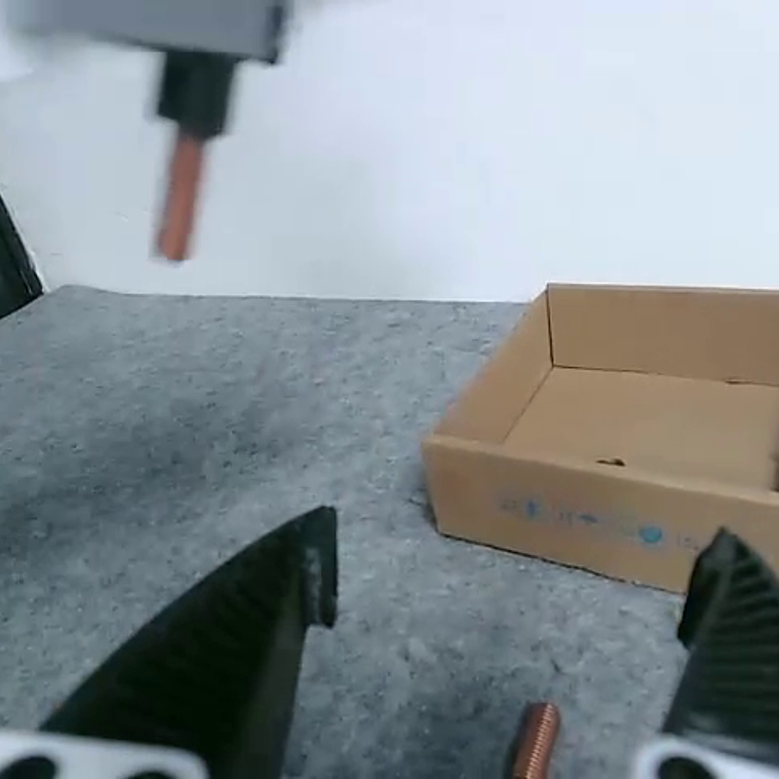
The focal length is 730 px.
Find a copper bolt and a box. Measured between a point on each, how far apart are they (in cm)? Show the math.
Copper bolt: pixel (189, 153), depth ≈ 17.2 cm
Box: pixel (632, 421), depth ≈ 35.9 cm
Offset across the image ≈ 17.9 cm
Depth offset = 35.9 − 17.2 = 18.7 cm
Total distance = √(offset across the image² + depth offset²) = √(17.9² + 18.7²) = 25.9 cm
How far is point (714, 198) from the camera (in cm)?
41.6
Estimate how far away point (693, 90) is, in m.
0.39
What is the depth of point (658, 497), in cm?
24.8
